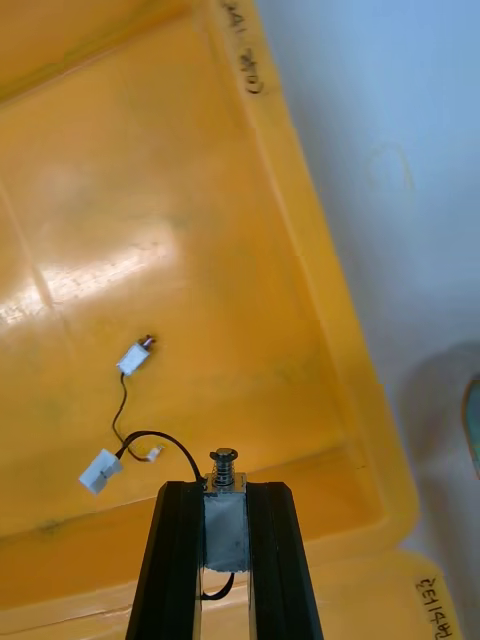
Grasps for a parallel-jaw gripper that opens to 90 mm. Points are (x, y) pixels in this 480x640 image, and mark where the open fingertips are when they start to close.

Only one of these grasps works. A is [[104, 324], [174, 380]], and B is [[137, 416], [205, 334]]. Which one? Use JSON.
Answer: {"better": "A", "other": "misses"}

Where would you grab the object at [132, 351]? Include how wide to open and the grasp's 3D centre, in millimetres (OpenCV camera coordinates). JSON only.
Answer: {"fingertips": [[119, 336], [158, 370]], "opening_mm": 33, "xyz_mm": [-58, 27, 249]}

